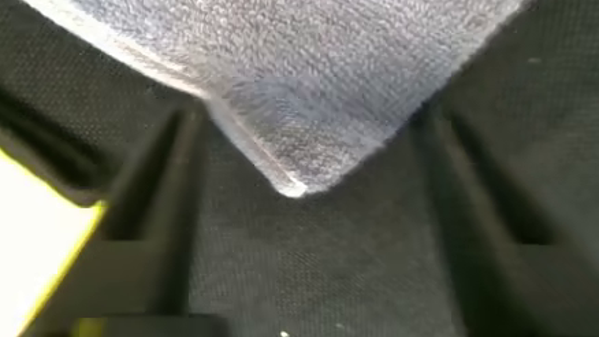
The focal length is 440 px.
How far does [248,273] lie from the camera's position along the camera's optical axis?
136 mm

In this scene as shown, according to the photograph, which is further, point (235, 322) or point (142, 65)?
point (235, 322)

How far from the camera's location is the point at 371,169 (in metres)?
0.12

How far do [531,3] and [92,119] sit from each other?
0.368ft

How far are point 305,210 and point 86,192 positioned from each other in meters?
0.06

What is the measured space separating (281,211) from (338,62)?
0.04 metres

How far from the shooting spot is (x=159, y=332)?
6.6cm

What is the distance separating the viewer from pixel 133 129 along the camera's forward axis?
0.12 meters

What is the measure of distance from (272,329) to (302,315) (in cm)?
1.2

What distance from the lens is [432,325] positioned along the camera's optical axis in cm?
14.7

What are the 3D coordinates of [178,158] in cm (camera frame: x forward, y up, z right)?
(10.1, 0.2, -2.8)

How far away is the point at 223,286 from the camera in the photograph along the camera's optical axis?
5.46 inches

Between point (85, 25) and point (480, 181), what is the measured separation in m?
0.10

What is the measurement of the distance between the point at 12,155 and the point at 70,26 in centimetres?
4.0

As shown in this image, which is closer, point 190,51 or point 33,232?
point 190,51

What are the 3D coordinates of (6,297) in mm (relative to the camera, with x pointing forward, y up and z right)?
(143, -44, -99)

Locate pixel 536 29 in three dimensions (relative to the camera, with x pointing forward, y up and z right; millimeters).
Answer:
(105, 32, 55)

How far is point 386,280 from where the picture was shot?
137mm

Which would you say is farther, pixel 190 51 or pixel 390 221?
pixel 390 221

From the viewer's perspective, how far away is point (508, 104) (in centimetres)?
11.4

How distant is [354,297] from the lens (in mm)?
140
